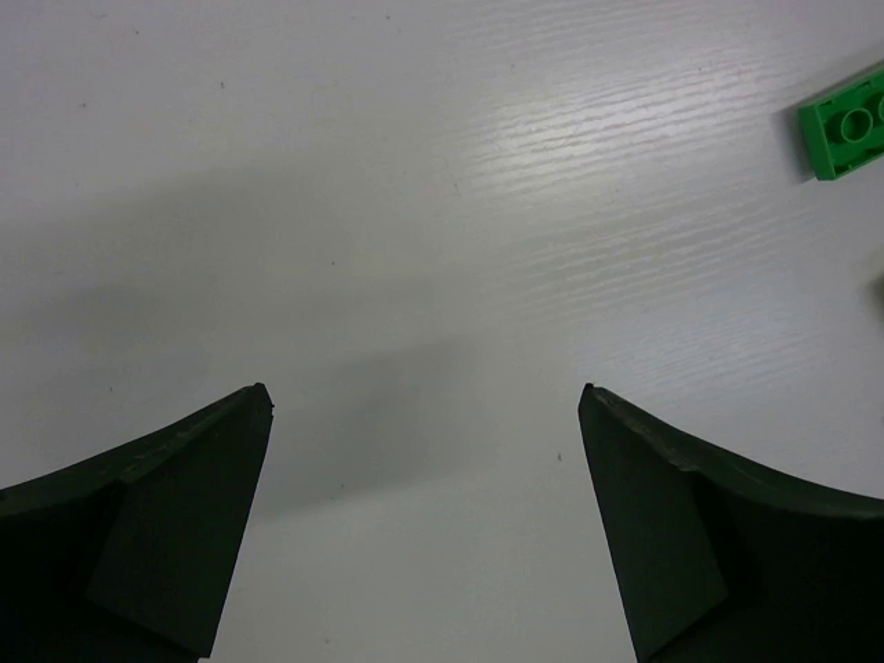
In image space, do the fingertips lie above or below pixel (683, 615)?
The fingertips appear above pixel (683, 615) in the camera image.
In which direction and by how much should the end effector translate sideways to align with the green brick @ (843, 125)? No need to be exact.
About 17 centimeters right, I think.
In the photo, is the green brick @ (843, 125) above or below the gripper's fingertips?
In the photo, the green brick @ (843, 125) is above the gripper's fingertips.
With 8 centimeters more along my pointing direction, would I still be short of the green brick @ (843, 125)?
yes
